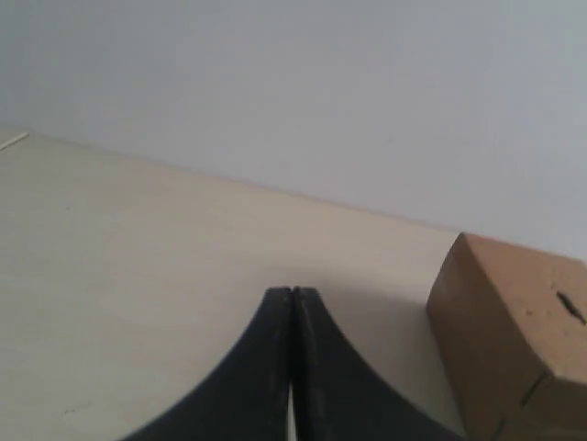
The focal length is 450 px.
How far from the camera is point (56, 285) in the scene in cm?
40.9

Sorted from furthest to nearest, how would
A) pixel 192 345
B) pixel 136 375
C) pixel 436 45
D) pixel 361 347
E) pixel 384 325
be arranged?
pixel 436 45
pixel 384 325
pixel 361 347
pixel 192 345
pixel 136 375

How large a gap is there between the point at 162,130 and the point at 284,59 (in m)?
0.208

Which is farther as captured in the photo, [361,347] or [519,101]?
[519,101]

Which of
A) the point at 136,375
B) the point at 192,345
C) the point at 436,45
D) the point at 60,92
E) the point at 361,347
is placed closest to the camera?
the point at 136,375

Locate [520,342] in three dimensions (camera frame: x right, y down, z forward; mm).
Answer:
(162, 101, 323)

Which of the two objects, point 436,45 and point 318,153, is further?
point 318,153

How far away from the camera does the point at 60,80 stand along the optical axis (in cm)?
64.1

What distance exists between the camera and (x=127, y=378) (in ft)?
1.107

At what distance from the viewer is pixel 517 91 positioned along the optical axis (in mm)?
617

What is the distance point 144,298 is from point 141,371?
3.40 inches

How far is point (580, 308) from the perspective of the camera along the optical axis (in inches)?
14.85

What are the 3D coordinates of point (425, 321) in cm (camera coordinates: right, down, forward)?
(14.3, 13.0, 48.6)

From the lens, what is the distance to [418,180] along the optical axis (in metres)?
0.684

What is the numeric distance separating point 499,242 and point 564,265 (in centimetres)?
6.3

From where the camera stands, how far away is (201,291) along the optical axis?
0.446 metres

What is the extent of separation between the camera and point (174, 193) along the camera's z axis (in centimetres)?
61.8

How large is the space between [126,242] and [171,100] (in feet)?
0.798

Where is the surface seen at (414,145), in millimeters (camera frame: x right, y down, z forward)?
(178, -79, 659)

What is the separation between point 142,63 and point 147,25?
51mm

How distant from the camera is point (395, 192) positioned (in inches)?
27.36

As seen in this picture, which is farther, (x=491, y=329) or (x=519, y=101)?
(x=519, y=101)

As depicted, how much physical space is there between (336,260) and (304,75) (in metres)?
0.256
